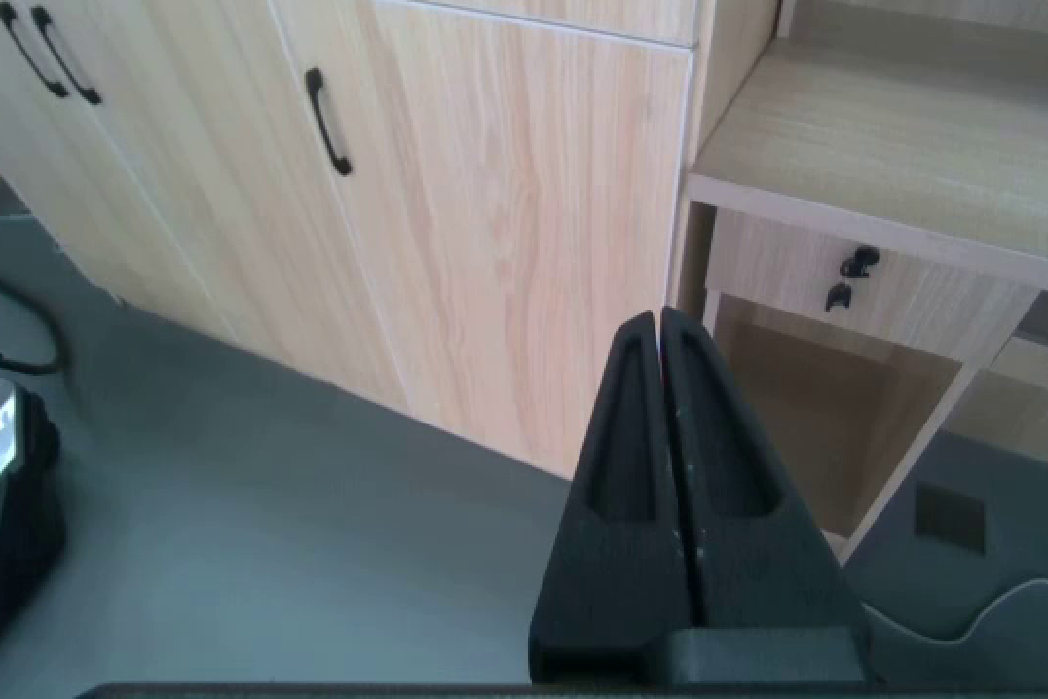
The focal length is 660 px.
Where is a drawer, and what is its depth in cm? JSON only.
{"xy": [947, 310], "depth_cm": 57.4}
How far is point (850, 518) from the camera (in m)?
0.922
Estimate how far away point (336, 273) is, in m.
0.870
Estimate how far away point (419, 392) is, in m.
1.005
